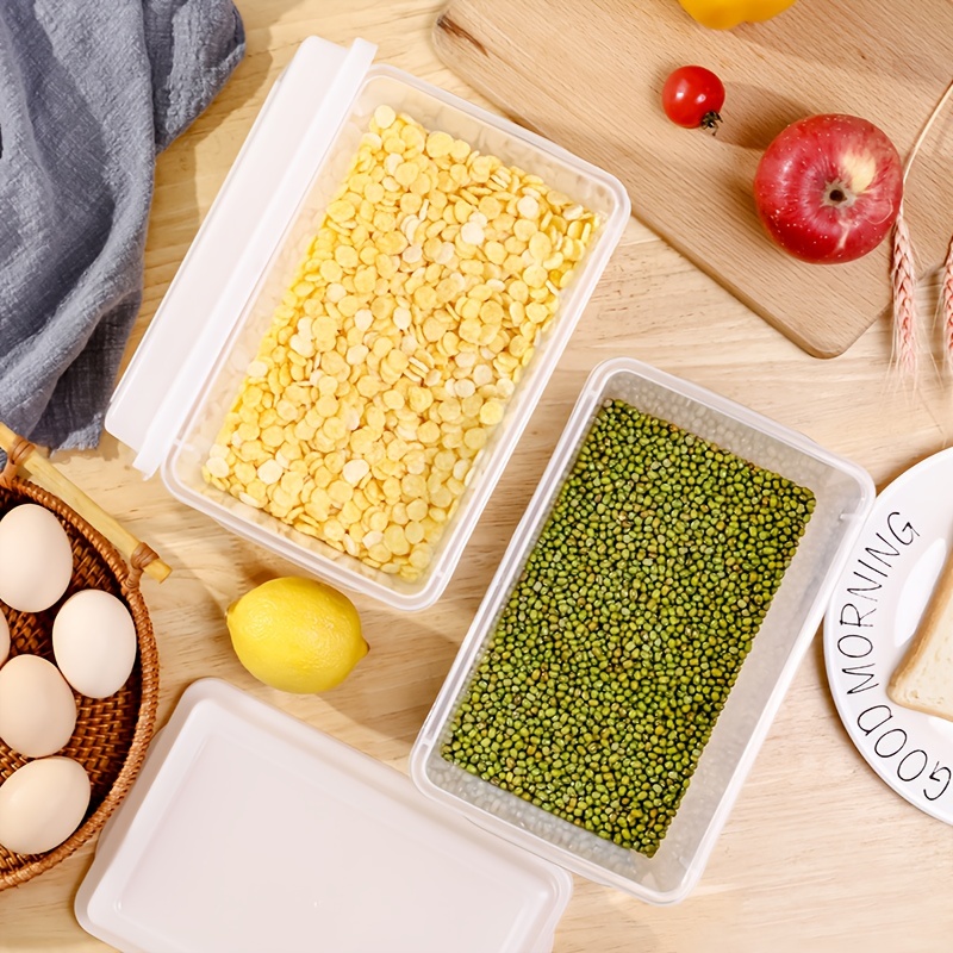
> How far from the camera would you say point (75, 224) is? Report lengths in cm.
73.5 centimetres from the camera.
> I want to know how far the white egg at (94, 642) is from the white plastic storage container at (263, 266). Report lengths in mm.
They're about 206 millimetres apart.
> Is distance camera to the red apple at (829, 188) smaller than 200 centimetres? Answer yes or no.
Yes.
